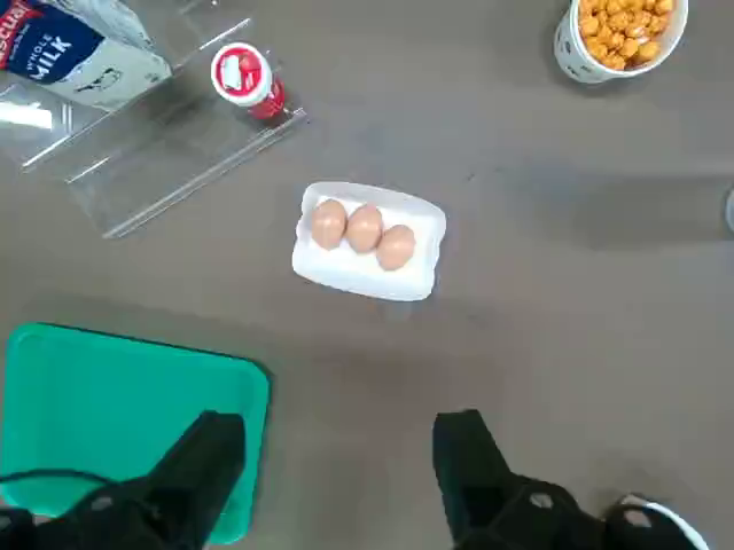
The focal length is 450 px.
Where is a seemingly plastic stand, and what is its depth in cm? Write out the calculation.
Position in the image: (106, 155)
Edge pixels: (32, 173), (257, 35)
Size in pixels = √((257 − 32)² + (173 − 35)²) = 264 px
Physical size ≈ 32.3 cm
Distance = focal length × physical size / size in pixels = 450 × 32.3 / 264 = 55.1 cm
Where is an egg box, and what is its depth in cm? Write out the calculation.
Position in the image: (345, 269)
Edge pixels: (297, 225), (439, 256)
Size in pixels = √((439 − 297)² + (256 − 225)²) = 145 px
Physical size ≈ 17.4 cm
Distance = focal length × physical size / size in pixels = 450 × 17.4 / 145 = 54.0 cm
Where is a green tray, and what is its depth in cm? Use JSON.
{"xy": [98, 403], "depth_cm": 58.8}
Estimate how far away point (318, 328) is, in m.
0.570
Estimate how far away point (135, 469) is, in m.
0.604
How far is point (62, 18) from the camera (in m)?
0.297
